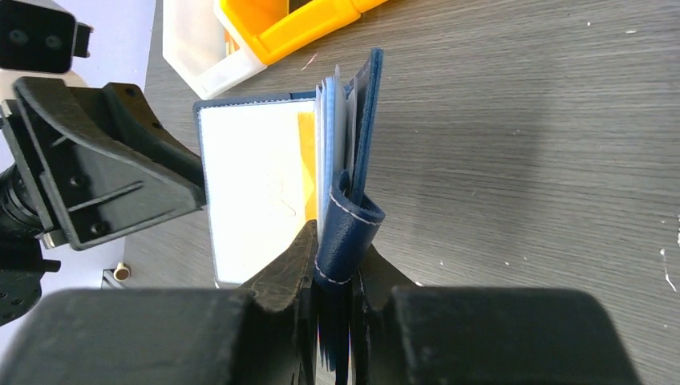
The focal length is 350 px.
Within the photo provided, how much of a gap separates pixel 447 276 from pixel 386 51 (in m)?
0.19

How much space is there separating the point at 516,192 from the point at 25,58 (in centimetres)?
31.9

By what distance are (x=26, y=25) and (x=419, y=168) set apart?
269 millimetres

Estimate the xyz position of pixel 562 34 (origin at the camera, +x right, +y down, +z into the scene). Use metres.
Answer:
(0.136, -0.098, 0.211)

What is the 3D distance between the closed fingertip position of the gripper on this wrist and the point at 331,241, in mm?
63

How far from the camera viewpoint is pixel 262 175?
18.0cm

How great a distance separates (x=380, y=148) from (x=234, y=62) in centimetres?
19.1

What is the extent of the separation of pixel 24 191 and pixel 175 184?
11.6cm

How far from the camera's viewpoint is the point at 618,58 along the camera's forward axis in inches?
7.61

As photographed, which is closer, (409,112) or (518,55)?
(518,55)

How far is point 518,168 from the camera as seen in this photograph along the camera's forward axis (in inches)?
8.78

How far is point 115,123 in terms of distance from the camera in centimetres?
22.5

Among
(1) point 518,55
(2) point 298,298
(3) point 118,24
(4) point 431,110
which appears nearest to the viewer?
(2) point 298,298

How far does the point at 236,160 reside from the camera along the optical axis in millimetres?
181

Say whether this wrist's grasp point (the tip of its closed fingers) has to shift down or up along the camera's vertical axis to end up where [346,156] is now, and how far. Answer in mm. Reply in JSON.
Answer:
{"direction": "up", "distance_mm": 28}

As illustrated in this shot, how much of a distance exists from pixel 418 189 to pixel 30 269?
305 mm

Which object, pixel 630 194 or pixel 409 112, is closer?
pixel 630 194

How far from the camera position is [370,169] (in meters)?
0.30

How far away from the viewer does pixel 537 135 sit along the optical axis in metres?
0.22

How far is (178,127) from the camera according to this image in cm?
52.8

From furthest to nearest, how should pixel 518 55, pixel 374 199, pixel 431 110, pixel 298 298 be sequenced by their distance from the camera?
pixel 374 199, pixel 431 110, pixel 518 55, pixel 298 298

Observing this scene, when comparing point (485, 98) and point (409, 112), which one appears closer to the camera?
point (485, 98)

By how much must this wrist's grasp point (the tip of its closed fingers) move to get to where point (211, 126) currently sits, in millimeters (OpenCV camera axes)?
(-65, -52, 31)

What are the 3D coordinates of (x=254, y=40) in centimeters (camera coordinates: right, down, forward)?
(-8.4, -14.7, 33.1)

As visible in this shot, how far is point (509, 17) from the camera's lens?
0.23 meters

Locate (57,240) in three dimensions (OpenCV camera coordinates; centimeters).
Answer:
(-16.2, 2.7, 19.5)

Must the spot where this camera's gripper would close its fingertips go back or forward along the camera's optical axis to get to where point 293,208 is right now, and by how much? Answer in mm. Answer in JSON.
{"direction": "forward", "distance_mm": 28}
